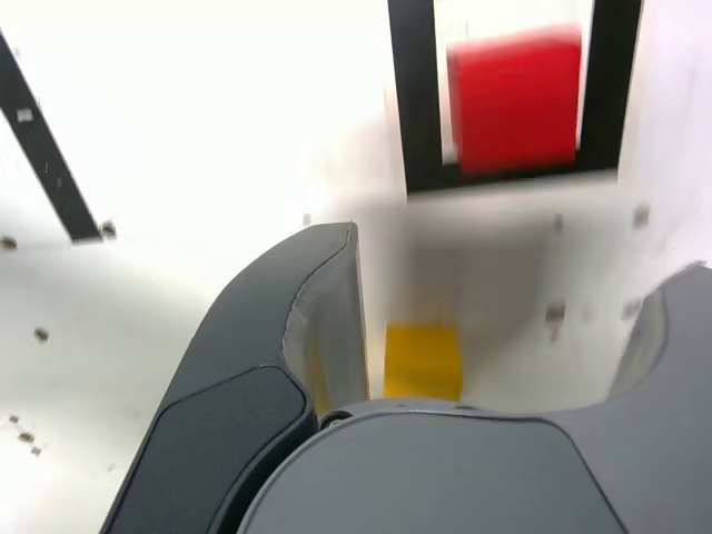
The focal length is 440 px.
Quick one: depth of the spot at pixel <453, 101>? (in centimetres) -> Around 17.8 cm.
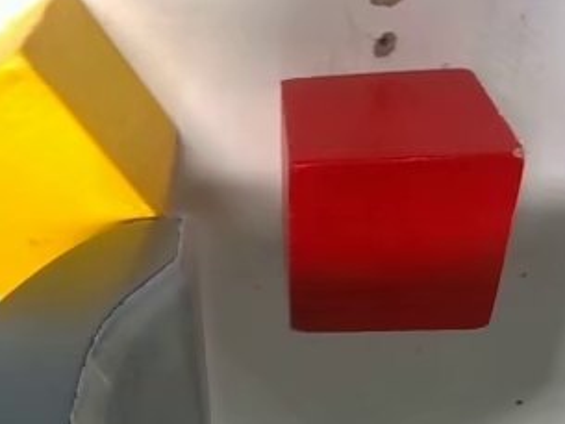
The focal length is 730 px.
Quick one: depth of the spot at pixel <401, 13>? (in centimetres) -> Around 15.6 cm.
